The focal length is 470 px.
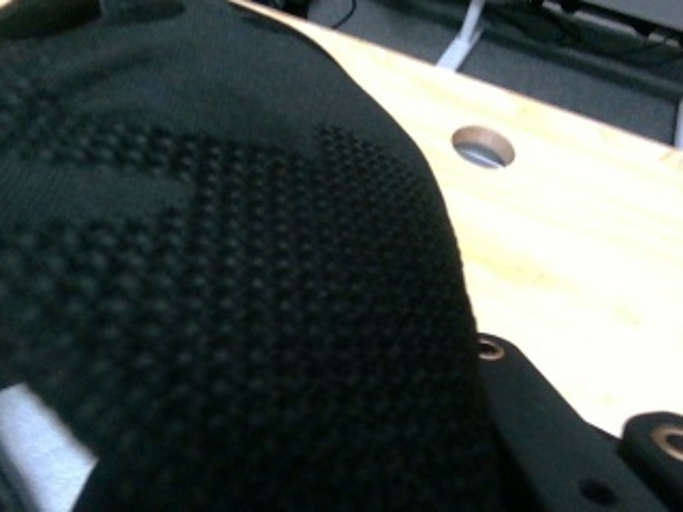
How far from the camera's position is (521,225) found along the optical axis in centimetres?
31.6

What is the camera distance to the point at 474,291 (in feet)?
0.920

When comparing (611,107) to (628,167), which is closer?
(628,167)

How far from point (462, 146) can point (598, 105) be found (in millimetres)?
1431

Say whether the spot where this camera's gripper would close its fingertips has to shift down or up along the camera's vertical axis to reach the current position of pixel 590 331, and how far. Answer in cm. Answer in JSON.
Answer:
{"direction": "down", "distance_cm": 3.8}

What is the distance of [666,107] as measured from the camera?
61.01 inches

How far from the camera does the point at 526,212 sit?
1.063 ft

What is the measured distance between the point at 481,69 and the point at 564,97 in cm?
28.1

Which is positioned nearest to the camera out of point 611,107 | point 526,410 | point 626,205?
point 526,410

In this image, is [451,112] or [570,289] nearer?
[570,289]

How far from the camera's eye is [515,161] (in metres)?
0.355

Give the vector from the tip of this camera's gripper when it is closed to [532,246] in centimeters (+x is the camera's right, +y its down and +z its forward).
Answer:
(11.9, -1.3, 19.4)

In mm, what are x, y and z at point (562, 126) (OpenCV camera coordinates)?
(182, -107, 388)

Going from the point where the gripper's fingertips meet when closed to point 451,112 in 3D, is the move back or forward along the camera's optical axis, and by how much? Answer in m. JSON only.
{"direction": "forward", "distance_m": 0.269}

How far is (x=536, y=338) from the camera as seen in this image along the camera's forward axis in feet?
0.874

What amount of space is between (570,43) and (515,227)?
1.765 meters

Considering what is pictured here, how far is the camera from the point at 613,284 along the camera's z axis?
29.6 cm

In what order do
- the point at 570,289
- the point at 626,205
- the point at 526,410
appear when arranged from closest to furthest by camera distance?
1. the point at 526,410
2. the point at 570,289
3. the point at 626,205

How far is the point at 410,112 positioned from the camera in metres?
0.375

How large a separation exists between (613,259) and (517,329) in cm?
9.6

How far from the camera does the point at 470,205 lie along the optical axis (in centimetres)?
32.1

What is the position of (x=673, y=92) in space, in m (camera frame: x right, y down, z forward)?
(1.130, -0.557, 1.608)

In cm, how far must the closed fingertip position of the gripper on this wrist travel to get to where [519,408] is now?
5.1

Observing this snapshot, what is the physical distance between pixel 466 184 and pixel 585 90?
150.6 cm

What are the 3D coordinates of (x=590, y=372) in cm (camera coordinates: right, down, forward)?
(13.6, 6.4, 25.8)

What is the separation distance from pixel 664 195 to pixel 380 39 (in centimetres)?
142.5

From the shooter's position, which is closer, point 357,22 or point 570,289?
point 570,289
